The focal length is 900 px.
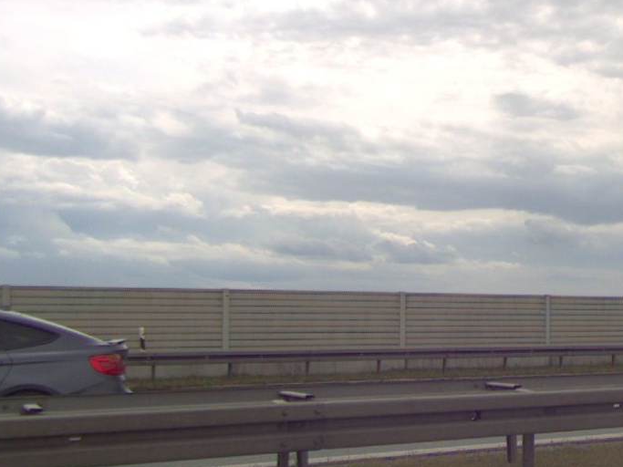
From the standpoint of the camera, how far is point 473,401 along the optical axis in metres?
6.28

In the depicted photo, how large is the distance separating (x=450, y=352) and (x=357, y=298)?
9.61 feet

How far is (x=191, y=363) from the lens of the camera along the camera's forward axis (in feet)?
31.4

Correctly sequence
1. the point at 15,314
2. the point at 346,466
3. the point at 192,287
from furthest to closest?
the point at 192,287 > the point at 15,314 > the point at 346,466

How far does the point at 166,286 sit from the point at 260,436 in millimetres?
17639

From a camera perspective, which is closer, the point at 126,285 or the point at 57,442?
the point at 57,442

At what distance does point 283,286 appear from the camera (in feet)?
79.0

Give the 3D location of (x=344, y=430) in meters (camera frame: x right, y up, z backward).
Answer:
(0.23, -1.25, -5.93)

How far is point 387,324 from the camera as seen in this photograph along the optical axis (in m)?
25.1

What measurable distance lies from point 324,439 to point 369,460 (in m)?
2.12

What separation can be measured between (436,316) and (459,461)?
713 inches

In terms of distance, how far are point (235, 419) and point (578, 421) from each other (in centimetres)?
267

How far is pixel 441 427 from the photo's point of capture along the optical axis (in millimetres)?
6227

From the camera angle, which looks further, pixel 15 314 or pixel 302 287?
pixel 302 287

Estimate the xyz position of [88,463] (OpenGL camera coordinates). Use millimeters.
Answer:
(-1245, -1267, -5348)

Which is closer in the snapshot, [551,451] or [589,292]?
[551,451]

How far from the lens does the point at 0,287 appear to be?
21717mm

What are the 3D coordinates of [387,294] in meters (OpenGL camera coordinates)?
(2.15, -1.63, -25.20)

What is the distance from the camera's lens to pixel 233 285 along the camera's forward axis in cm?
2360

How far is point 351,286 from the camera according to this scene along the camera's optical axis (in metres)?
24.9

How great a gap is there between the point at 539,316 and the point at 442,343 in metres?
4.39

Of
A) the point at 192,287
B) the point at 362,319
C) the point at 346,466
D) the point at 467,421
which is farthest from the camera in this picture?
the point at 362,319

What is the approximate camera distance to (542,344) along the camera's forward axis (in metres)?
25.3
